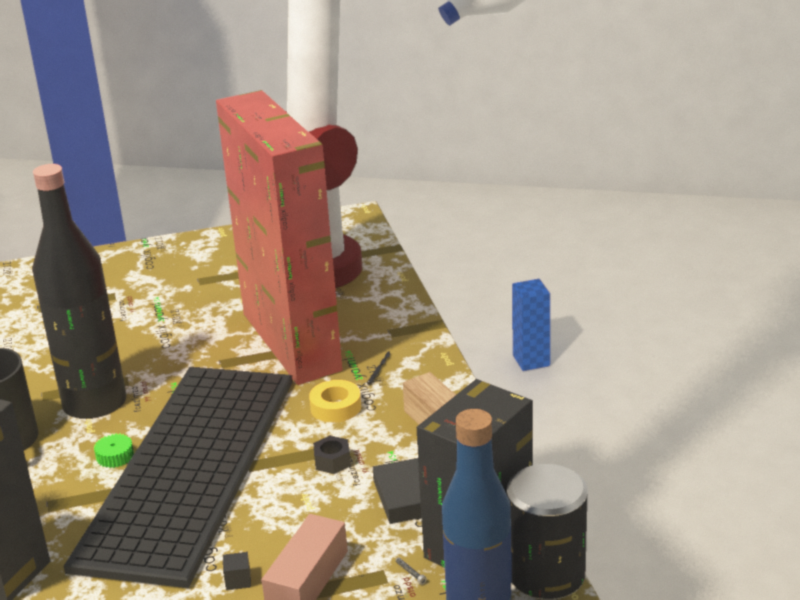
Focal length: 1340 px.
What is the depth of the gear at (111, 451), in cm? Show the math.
Actual span ≈ 4.2 cm
Endpoints: (94, 451), (133, 451)
Span in pixels = 133 - 94 = 39 px
Distance from the camera = focal length · actual span / span in pixels = 1340 · 4.2 / 39 = 144.3 cm
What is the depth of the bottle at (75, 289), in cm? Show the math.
Actual span ≈ 7.4 cm
Endpoints: (38, 297), (105, 284)
Span in pixels = √((105 - 38)² + (297 - 284)²) = 68 px
Distance from the camera = focal length · actual span / span in pixels = 1340 · 7.4 / 68 = 145.8 cm
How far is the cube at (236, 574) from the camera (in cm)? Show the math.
Actual span ≈ 3.4 cm
Endpoints: (234, 553), (238, 588)
Span in pixels = √((238 - 234)² + (588 - 553)²) = 35 px
Distance from the camera = focal length · actual span / span in pixels = 1340 · 3.4 / 35 = 130.2 cm
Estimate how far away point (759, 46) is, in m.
3.600
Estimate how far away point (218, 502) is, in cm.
138.8
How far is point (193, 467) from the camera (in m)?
1.437
